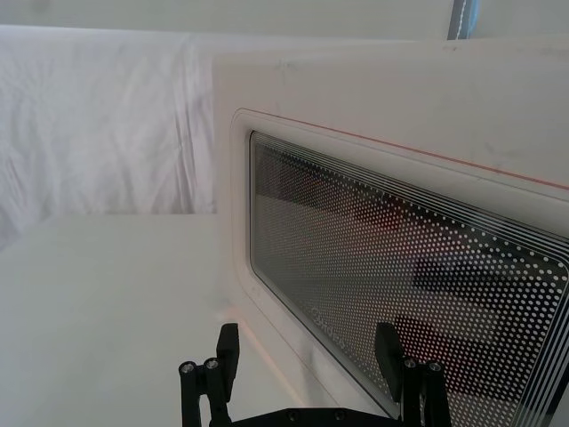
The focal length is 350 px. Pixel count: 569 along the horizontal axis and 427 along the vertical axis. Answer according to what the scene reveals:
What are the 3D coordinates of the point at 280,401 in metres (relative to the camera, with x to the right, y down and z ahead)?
(-0.006, 0.154, 0.288)

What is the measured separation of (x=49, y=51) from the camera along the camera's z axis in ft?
1.93

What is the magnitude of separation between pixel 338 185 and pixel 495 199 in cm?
9.0

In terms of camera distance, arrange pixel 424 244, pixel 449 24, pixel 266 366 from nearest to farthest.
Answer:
pixel 424 244, pixel 266 366, pixel 449 24

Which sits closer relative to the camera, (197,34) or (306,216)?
(306,216)

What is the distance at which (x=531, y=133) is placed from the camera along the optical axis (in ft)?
0.36

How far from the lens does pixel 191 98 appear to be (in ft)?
2.07

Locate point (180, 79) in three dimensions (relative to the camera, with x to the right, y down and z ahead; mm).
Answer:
(-187, -238, 619)

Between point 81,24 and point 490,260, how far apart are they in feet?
3.10

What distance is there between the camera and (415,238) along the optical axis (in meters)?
0.17

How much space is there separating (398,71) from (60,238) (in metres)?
0.57

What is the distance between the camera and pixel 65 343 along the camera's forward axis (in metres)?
0.34

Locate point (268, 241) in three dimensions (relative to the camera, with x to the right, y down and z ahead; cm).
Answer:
(-1.5, 2.2, 28.6)

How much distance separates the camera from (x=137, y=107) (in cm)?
63.0

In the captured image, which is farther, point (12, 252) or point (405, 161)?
point (12, 252)

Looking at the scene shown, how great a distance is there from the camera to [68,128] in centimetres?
63.3

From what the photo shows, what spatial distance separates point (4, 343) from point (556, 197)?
1.473 ft

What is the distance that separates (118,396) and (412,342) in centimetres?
24.9

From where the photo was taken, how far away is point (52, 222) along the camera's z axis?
0.59m

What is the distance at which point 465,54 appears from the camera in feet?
0.40

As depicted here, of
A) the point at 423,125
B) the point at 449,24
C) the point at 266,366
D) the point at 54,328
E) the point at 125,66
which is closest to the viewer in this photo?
the point at 423,125

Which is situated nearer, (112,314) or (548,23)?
(112,314)

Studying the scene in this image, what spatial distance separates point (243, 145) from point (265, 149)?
3.0 cm
